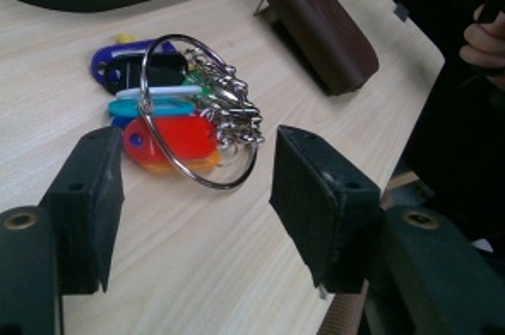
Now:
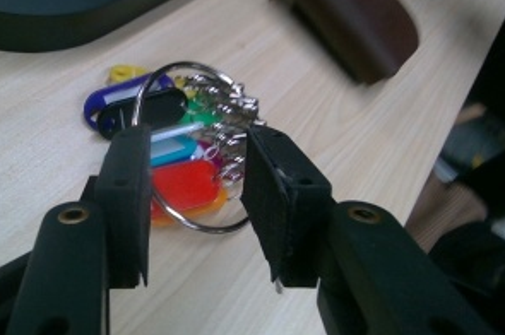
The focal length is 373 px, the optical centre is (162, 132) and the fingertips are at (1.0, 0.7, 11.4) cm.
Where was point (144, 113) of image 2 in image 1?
[149, 69]
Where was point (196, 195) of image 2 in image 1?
[193, 148]
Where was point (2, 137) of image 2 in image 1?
[12, 71]
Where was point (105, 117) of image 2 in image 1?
[111, 69]
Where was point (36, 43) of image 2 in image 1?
out of view
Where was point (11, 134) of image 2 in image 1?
[20, 69]
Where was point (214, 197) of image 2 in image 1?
[210, 154]
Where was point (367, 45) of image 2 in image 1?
[338, 57]
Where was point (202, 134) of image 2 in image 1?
[198, 99]
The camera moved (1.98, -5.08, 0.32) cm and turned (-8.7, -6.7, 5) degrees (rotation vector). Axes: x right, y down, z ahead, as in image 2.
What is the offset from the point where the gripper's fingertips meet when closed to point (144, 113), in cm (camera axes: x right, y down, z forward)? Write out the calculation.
Same point in image 1: (149, 69)
Lens distortion: small
Without the rotation = (149, 69) rotated by (8.7, 6.7, -5) degrees = (185, 8)
Parallax in y = 8 - 113 = -105 px
Pixels from centre = 8 - 132 = -124 px
Depth = (focal length * move down - pixels from centre * move ahead) / parallax = (373 * (-5.08) - (-124) * 0.32) / (-105) = (-1894.84 - (-39.68)) / (-105) = -1855.16 / (-105) = 17.7 cm
Right of the camera = (x - centre x) * depth / focal length = (144 - 162) * 17.7 / 373 = -0.9 cm
Down from the camera = (y - centre y) * depth / focal length = (113 - 132) * 17.7 / 373 = -0.9 cm
Offset = (right, down, depth) - fingertips = (-0.9, -0.9, 17.7) - (1.0, 0.7, 11.4) = (-1.9, -1.6, 6.3) cm
If I closed now, would that point be between the fingertips? no
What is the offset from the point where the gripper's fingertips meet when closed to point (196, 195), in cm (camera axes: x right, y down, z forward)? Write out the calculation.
Same point in image 1: (193, 148)
Lens distortion: small
Without the rotation = (193, 148) rotated by (8.7, 6.7, -5) degrees = (237, 86)
Parallax in y = 86 - 195 = -109 px
Pixels from centre = 86 - 132 = -46 px
Depth = (focal length * move down - pixels from centre * move ahead) / parallax = (373 * (-5.08) - (-46) * 0.32) / (-109) = (-1894.84 - (-14.72)) / (-109) = -1880.12 / (-109) = 17.2 cm
Right of the camera = (x - centre x) * depth / focal length = (196 - 162) * 17.2 / 373 = 1.6 cm
Down from the camera = (y - centre y) * depth / focal length = (195 - 132) * 17.2 / 373 = 2.9 cm
Offset = (right, down, depth) - fingertips = (1.6, 2.9, 17.2) - (1.0, 0.7, 11.4) = (0.6, 2.2, 5.8) cm
If I closed now, would that point be between the fingertips? no
